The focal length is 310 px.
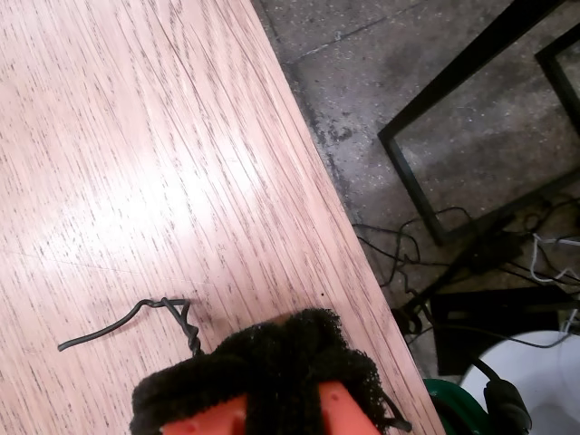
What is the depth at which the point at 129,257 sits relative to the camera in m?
0.08

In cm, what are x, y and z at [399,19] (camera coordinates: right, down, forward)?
(15.3, -22.4, 35.0)

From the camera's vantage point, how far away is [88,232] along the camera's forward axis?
0.271 ft

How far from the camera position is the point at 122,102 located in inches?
3.21

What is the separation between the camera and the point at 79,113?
0.08 meters

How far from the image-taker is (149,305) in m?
0.08

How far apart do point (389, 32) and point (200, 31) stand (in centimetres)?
35.6

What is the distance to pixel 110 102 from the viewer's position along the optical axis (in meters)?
0.08

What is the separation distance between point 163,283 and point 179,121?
0.140 feet

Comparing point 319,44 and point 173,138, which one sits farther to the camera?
point 319,44

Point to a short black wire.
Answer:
(109, 329)

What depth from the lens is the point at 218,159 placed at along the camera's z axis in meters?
0.08

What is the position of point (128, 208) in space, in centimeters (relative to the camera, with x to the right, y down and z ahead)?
(-3.6, -0.2, 8.2)

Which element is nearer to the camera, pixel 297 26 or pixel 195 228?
pixel 195 228

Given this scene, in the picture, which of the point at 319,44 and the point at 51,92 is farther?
the point at 319,44

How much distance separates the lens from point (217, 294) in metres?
0.08

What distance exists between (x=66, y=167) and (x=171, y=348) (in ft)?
0.18

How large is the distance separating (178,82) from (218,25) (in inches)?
0.69
